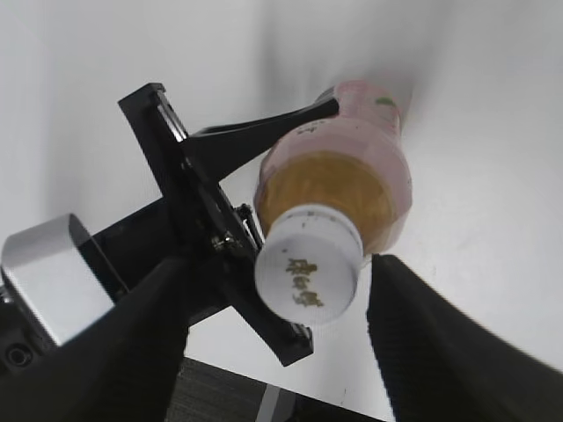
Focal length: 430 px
* **the surface at (x=214, y=102) camera distance (millimeters):** 353
* **range offset the surface at (x=306, y=352) behind the surface at (x=135, y=336) (millimeters):** 151
* **distance camera to the surface at (x=420, y=370) (millimeters):** 84
* **the surface at (x=232, y=209) rearward offset from the surface at (x=167, y=333) (millimeters):** 122
* **the surface at (x=252, y=225) distance from viewpoint (millimeters):** 242
